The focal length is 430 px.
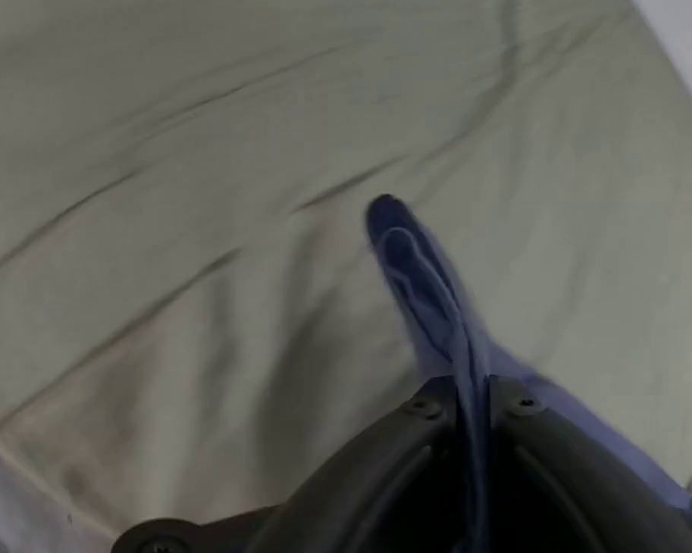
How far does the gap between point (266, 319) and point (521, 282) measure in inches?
7.20

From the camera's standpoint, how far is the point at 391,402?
0.218 m

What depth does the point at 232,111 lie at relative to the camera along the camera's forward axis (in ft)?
0.684

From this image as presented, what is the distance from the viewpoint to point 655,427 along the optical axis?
335 millimetres

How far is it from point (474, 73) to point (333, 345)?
0.247 m

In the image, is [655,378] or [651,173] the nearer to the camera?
[655,378]

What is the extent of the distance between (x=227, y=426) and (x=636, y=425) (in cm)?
34.5

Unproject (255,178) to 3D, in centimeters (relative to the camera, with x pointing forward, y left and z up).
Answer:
(20.8, 4.6, 4.6)

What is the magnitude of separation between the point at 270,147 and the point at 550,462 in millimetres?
192

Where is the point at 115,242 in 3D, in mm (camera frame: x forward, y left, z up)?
(173, 100, 10)

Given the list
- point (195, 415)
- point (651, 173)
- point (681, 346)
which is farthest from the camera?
point (651, 173)

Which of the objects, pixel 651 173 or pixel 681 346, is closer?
pixel 681 346

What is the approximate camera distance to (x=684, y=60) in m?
0.741

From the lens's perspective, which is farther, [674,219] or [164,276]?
[674,219]

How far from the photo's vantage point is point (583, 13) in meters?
0.483

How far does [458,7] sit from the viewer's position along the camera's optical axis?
32.3 cm

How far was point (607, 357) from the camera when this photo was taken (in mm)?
317

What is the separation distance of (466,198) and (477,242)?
0.031 m

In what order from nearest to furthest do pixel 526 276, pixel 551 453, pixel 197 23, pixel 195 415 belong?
pixel 551 453
pixel 195 415
pixel 197 23
pixel 526 276

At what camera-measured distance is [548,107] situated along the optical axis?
0.358 m

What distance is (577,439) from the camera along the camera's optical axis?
7.2 centimetres

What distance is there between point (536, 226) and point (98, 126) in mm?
296

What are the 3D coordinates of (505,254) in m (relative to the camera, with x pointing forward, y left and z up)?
(0.285, -0.110, 0.014)
